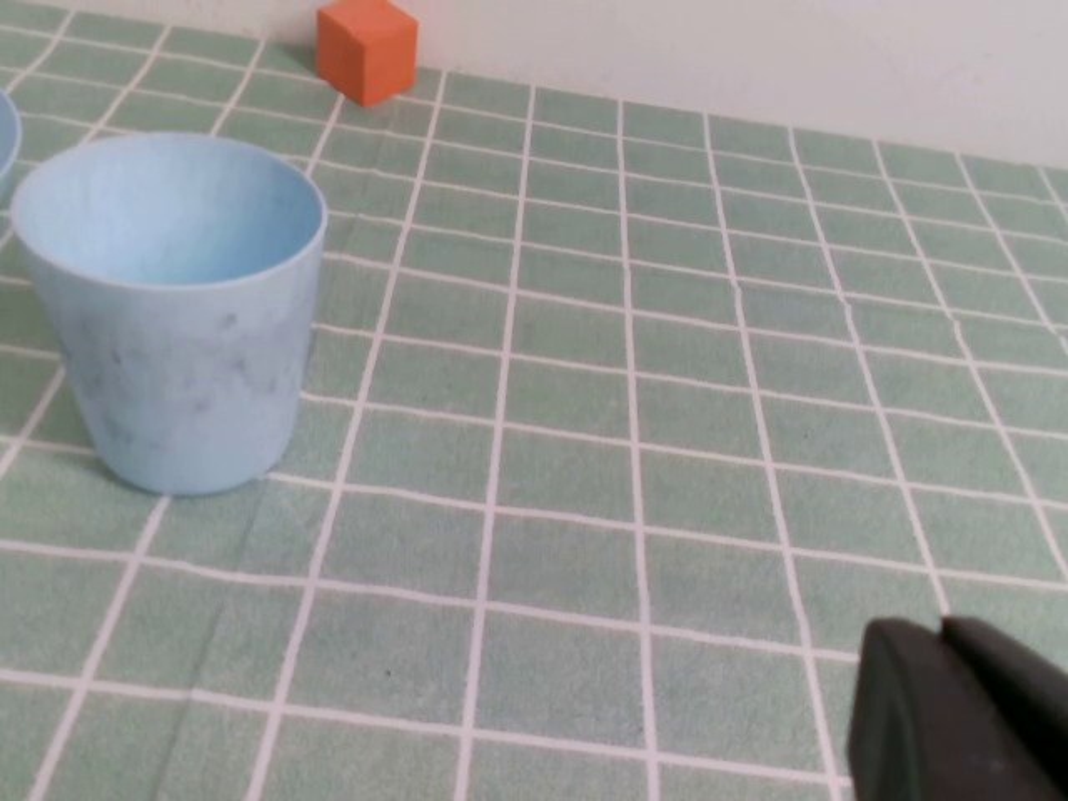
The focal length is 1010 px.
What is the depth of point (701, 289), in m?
0.457
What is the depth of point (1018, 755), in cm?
8.4
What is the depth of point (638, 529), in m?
0.339
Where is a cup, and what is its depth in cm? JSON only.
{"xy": [172, 307], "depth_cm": 25.8}
